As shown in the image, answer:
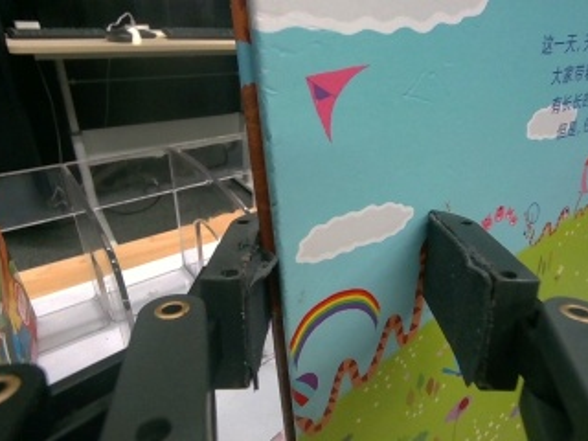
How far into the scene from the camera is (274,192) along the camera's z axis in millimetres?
81

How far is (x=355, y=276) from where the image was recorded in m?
0.10

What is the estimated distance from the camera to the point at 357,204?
9.1 cm

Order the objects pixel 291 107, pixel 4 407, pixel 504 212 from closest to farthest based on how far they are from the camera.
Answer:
pixel 4 407 → pixel 291 107 → pixel 504 212

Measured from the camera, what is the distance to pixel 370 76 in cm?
8.4

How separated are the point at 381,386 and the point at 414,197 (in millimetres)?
67

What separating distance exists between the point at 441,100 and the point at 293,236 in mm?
49

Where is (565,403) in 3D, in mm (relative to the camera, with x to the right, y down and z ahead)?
(40, 27, 57)

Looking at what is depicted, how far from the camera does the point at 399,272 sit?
11.1 cm

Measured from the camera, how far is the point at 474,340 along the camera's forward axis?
0.08m

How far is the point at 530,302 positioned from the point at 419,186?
0.04 m

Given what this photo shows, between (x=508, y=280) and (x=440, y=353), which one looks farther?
(x=440, y=353)

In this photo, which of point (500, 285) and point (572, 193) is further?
point (572, 193)

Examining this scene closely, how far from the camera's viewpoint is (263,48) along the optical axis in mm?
72

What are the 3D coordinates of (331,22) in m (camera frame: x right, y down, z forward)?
(0.007, -0.038, 0.076)

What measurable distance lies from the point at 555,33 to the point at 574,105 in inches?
1.63

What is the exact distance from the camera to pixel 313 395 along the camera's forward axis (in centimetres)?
10.6
